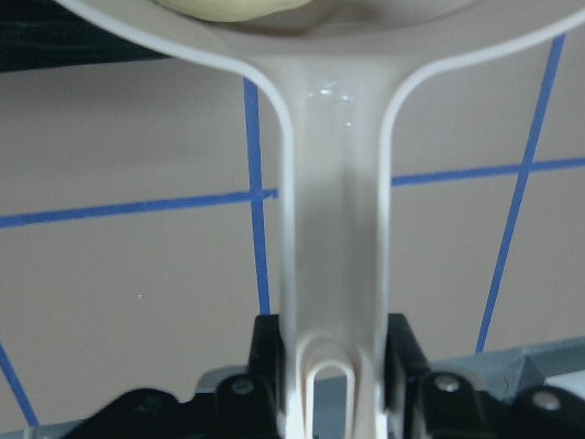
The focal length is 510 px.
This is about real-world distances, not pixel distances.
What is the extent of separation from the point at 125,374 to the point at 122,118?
0.850 ft

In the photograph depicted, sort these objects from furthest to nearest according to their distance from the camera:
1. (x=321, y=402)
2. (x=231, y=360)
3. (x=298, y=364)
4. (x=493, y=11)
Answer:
(x=231, y=360), (x=321, y=402), (x=493, y=11), (x=298, y=364)

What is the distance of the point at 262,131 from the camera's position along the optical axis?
15.21 inches

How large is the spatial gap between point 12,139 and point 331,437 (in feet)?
0.979

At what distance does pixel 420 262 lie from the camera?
1.603ft

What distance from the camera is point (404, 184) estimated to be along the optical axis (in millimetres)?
437

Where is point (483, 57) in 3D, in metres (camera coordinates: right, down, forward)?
(0.054, -0.046, 0.145)

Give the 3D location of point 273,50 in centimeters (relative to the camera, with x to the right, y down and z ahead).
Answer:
(-0.6, -5.2, 15.6)

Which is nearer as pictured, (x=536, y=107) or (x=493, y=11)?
(x=493, y=11)

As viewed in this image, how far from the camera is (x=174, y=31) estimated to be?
0.509 ft

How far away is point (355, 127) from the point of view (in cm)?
14.5

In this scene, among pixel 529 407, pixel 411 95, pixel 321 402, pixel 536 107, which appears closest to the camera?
pixel 529 407

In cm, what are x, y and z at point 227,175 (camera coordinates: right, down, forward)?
(-5.1, -3.4, 40.0)

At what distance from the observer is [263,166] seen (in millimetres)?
402

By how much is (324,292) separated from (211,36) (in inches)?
3.46

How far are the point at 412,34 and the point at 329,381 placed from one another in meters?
0.122

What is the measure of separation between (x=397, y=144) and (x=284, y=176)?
0.284 meters

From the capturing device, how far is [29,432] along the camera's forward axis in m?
0.543

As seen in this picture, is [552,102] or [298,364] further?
[552,102]

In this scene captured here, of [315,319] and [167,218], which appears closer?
[315,319]

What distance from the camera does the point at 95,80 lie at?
1.127 feet

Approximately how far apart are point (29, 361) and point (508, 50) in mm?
468

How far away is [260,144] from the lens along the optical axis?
392 millimetres
